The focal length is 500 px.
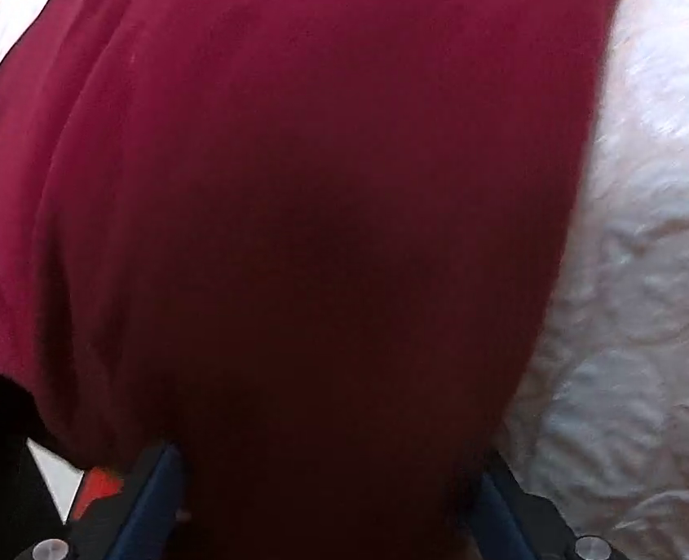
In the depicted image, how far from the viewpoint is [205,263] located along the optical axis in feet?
0.438

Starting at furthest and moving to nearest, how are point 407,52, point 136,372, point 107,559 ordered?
1. point 136,372
2. point 407,52
3. point 107,559

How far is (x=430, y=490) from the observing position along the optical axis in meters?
0.109

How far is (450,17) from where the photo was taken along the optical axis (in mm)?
122

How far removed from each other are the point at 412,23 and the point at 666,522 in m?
0.141

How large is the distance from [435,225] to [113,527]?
93 mm

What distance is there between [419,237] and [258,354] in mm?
50

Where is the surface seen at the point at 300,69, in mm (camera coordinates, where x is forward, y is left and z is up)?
(132, 12, 59)

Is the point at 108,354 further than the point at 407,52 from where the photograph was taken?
Yes

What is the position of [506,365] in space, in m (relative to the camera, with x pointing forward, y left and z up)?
(0.107, -0.036, -0.019)

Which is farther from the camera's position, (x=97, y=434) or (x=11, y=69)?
(x=11, y=69)

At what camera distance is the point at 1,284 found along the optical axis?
0.199 m

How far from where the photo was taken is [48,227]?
0.559ft

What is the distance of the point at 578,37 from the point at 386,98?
5.4cm

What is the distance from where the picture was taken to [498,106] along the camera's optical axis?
0.113 m

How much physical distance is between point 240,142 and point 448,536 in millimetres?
117

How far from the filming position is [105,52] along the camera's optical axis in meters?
0.178

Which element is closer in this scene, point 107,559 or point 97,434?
point 107,559

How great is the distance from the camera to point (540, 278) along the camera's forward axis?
4.21 inches

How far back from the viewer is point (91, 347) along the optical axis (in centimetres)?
15.8

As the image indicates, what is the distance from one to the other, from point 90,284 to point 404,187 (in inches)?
4.44

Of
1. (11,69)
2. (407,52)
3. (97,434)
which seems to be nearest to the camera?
(407,52)

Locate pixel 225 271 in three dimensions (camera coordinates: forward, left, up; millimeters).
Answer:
(131, 31, 2)
